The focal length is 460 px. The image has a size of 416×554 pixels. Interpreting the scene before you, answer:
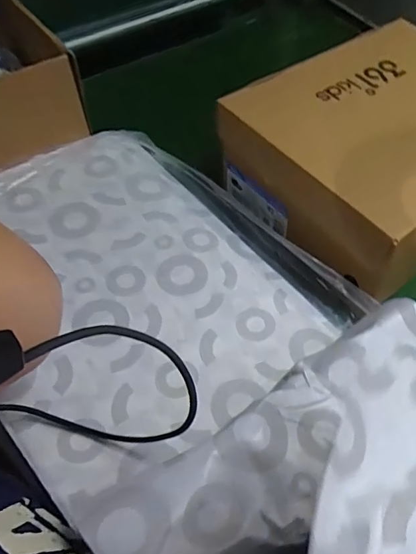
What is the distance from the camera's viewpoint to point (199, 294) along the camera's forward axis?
1.425ft

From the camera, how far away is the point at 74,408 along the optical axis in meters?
0.37

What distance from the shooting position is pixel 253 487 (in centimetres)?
24.5

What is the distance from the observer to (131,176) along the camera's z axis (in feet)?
1.68

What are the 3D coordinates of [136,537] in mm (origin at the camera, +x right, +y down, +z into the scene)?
(-36, 132, 221)

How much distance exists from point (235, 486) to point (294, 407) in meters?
0.06

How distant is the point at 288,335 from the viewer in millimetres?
409

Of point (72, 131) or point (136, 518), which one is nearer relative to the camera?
point (136, 518)

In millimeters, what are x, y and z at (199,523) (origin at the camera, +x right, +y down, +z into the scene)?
(-5, 133, 229)

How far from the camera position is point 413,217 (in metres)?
0.40

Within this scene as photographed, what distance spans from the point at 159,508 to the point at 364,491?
11.0 cm

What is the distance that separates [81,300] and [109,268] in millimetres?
42

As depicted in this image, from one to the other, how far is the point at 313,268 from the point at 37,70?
0.980 ft

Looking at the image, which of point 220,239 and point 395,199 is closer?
point 395,199

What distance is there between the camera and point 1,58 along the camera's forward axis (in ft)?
1.82

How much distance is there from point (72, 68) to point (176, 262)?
0.19 metres

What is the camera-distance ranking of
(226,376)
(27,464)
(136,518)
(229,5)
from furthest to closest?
(229,5), (226,376), (27,464), (136,518)

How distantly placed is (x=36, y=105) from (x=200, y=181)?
163 millimetres

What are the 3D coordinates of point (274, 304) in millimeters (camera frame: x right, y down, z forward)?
(65, 30, 430)

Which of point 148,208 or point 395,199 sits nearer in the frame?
point 395,199

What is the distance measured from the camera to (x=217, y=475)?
240 millimetres

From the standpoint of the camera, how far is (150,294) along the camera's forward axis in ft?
1.43

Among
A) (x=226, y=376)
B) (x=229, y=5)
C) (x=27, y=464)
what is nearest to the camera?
(x=27, y=464)
